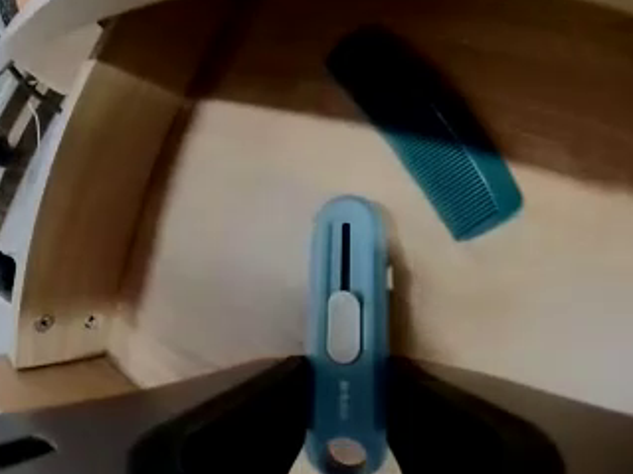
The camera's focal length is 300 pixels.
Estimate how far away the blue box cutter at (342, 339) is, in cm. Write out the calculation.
Actual size ≈ 2.9 cm
Endpoints: (307, 339), (386, 340)
Apparent size = √((386 − 307)² + (340 − 339)²) = 79 px
Distance from the camera = focal length × actual size / apparent size = 300 × 2.9 / 79 = 11.0 cm
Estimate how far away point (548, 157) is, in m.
0.108
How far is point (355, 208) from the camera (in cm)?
11.3
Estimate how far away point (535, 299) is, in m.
0.106
